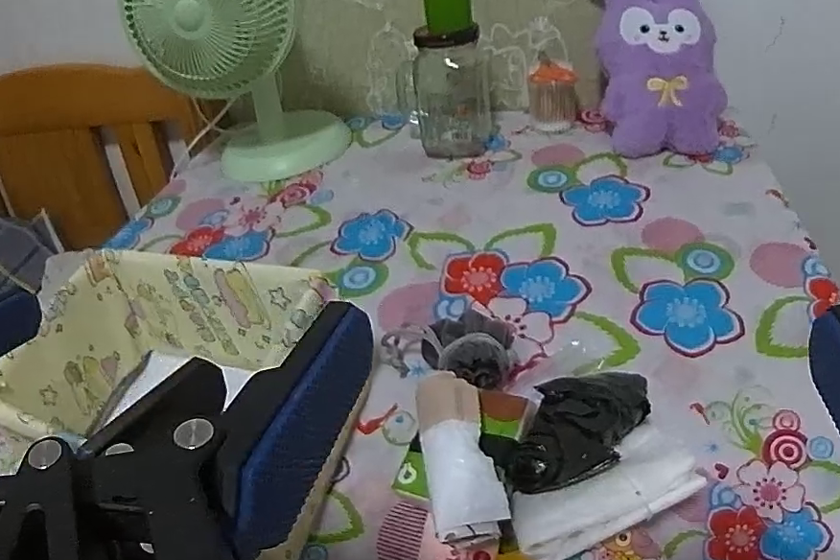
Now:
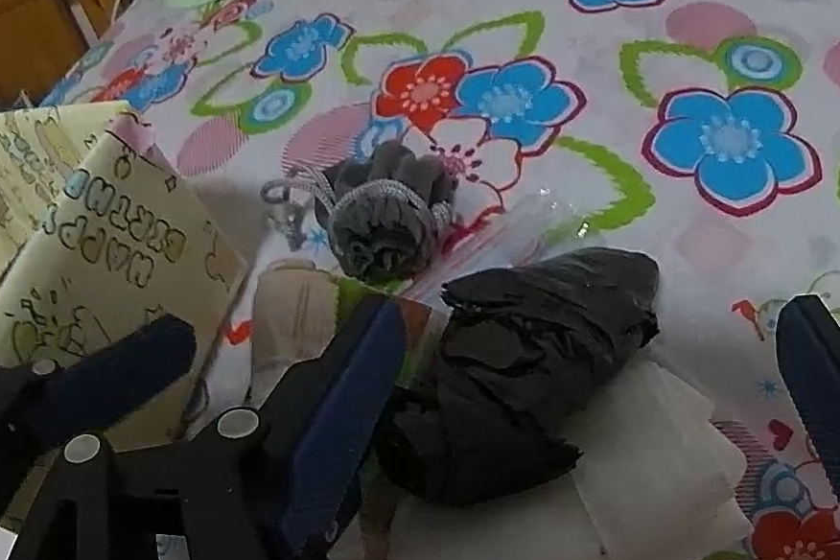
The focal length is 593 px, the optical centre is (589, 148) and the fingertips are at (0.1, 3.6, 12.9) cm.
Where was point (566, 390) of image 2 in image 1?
[613, 429]
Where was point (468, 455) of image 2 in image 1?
[570, 457]
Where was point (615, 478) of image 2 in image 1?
[643, 470]
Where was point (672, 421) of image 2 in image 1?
[668, 451]
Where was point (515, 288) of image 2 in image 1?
[577, 385]
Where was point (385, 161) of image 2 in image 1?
[475, 321]
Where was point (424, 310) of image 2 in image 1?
[523, 400]
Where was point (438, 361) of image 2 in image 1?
[540, 420]
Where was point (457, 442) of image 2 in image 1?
[565, 451]
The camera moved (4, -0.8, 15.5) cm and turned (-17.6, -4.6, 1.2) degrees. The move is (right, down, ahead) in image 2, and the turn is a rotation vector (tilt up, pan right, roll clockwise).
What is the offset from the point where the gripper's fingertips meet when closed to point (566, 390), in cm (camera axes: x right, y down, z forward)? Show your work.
Match in image 1: (613, 429)
Lens distortion: too large to triangulate
Estimated depth ≈ 12.7 cm
Right of the camera ≈ -0.5 cm
Down from the camera ≈ 5.5 cm
Offset = (right, down, depth) - fingertips = (-0.5, 5.5, 12.7) - (0.1, 3.6, 12.9) = (-0.6, 1.9, -0.2) cm
Between the fingers? maybe
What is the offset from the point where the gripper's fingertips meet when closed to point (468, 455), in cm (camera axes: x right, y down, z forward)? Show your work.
Match in image 1: (570, 457)
Lens distortion: too large to triangulate
Estimated depth ≈ 11.2 cm
Right of the camera ≈ -2.6 cm
Down from the camera ≈ 6.6 cm
Offset = (right, down, depth) - fingertips = (-2.6, 6.6, 11.2) - (0.1, 3.6, 12.9) = (-2.7, 3.0, -1.7) cm
Between the fingers? no
